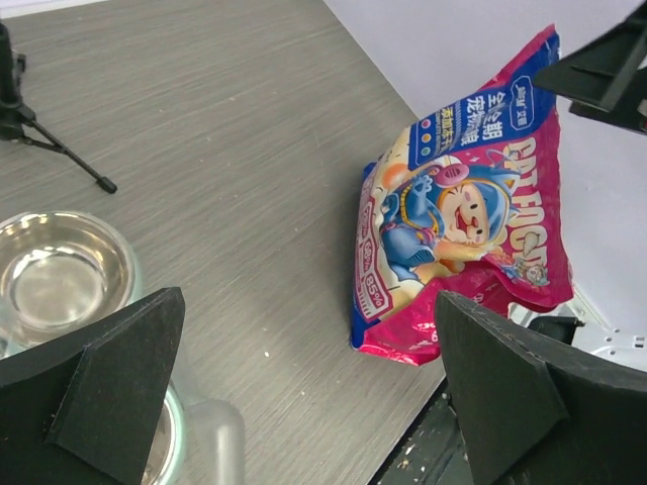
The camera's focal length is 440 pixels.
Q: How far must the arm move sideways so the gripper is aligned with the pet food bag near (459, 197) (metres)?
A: right 0.16 m
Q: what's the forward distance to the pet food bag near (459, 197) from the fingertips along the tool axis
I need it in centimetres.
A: 25 cm
